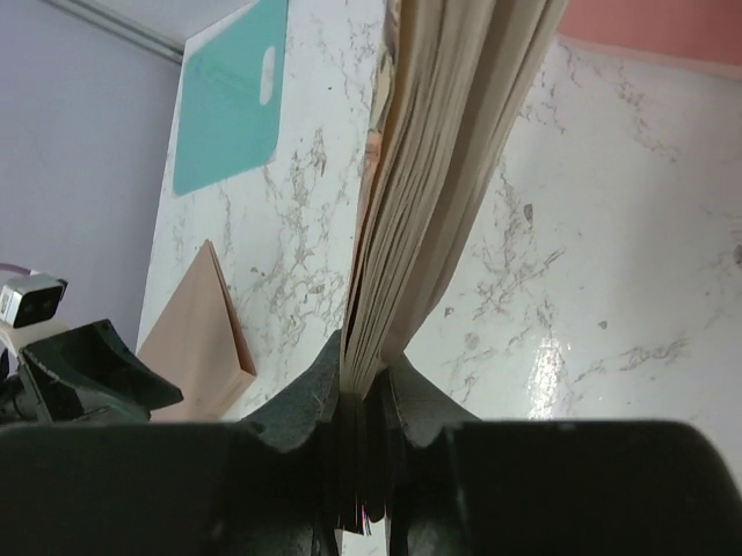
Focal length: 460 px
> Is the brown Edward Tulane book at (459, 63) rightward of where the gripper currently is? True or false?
true
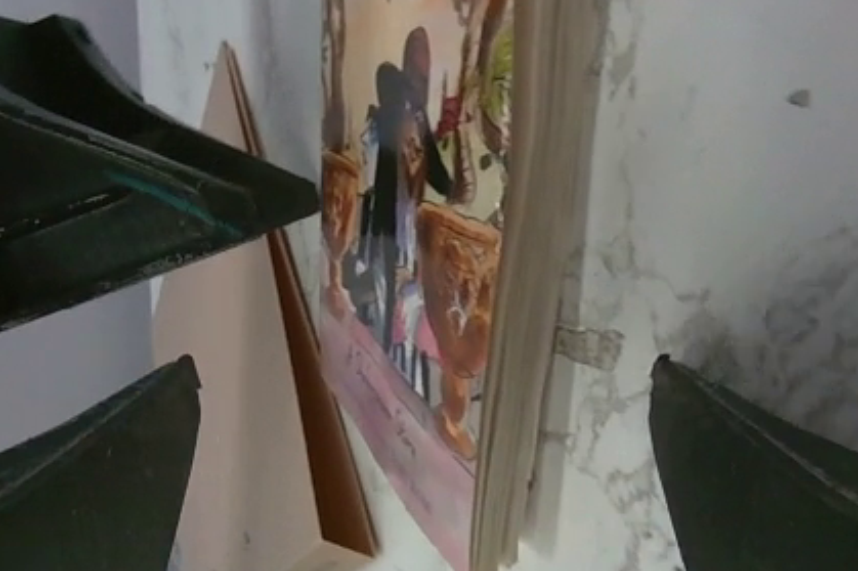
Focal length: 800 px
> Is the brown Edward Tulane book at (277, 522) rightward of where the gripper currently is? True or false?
false
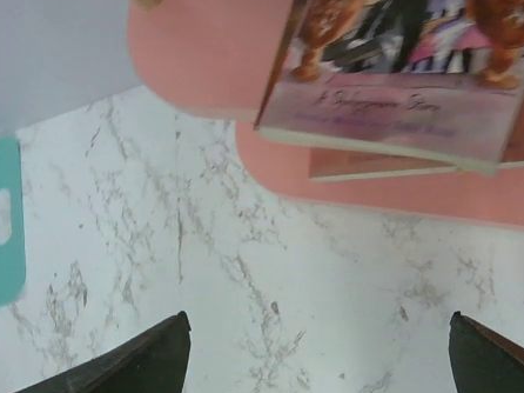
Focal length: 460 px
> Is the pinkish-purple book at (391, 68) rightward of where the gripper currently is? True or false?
true
